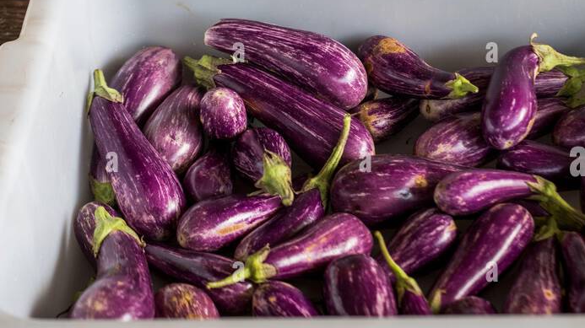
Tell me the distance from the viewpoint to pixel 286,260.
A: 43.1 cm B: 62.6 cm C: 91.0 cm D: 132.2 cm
B: 62.6 cm
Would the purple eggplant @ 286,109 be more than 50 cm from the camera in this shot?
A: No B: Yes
B: Yes
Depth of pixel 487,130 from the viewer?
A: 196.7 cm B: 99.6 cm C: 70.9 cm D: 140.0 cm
C: 70.9 cm
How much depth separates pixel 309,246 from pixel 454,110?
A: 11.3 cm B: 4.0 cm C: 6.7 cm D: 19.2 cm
A: 11.3 cm
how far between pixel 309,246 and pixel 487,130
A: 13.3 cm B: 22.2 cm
A: 13.3 cm
